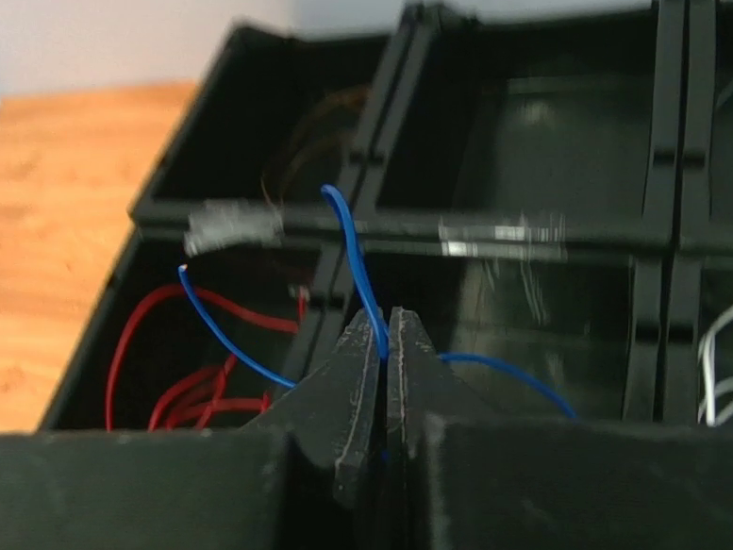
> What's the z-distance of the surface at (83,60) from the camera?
The surface at (83,60) lies at roughly 499mm from the camera.
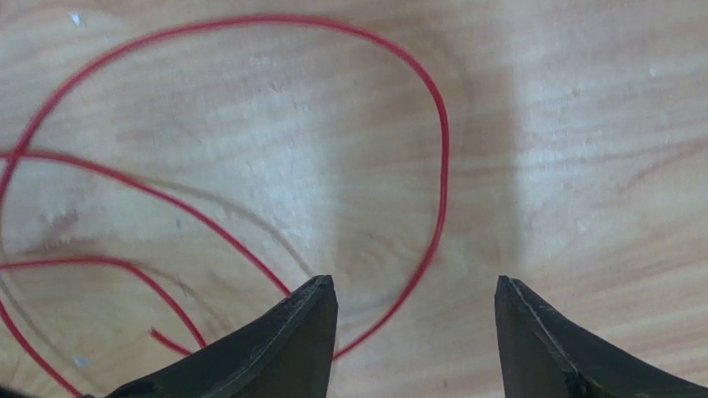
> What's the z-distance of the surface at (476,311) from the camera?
The surface at (476,311) lies at roughly 160mm from the camera.
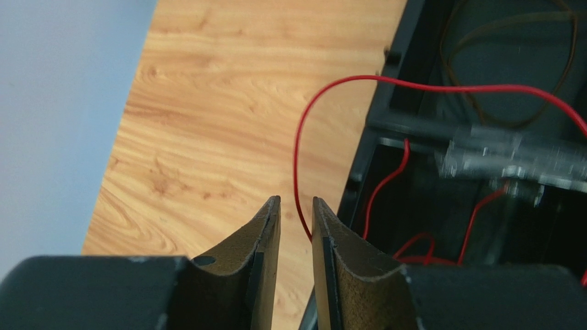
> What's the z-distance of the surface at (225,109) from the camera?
The surface at (225,109) lies at roughly 305mm from the camera.
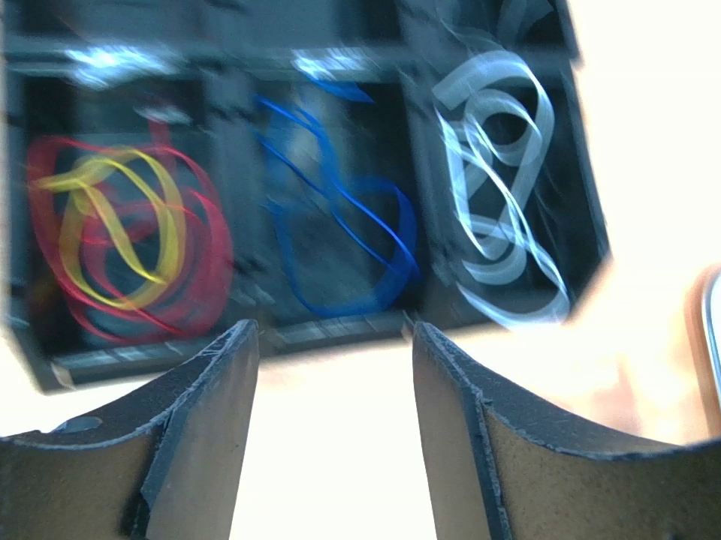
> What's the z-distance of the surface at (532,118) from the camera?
The surface at (532,118) lies at roughly 366mm from the camera.
